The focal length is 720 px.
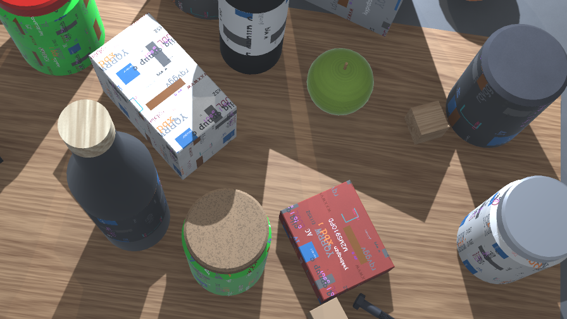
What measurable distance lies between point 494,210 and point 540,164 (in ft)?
0.474

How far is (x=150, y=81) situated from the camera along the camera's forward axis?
1.936ft

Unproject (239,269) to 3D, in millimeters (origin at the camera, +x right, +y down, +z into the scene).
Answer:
(-31, 78, 506)

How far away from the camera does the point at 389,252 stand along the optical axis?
635 mm

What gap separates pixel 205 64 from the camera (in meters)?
0.680

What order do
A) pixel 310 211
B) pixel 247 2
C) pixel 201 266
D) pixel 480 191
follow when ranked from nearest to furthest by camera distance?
pixel 201 266
pixel 247 2
pixel 310 211
pixel 480 191

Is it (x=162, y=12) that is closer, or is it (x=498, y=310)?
(x=498, y=310)

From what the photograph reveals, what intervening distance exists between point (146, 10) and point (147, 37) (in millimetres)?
102

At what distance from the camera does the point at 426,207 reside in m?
0.650

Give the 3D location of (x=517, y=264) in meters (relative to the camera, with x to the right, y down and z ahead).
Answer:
(0.180, 0.080, 0.549)

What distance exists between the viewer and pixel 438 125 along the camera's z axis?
2.120 ft

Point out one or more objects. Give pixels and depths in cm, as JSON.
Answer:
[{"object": "box", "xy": [165, 95], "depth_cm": 58.7}, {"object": "bottle", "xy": [113, 178], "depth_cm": 46.1}, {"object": "can", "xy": [507, 85], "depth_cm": 57.1}]

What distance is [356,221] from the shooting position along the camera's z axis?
61.5 cm

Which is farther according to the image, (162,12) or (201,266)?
(162,12)

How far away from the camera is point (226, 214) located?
1.692 feet

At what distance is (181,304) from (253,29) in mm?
240

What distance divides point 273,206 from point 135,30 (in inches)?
7.62

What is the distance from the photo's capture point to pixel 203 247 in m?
0.507
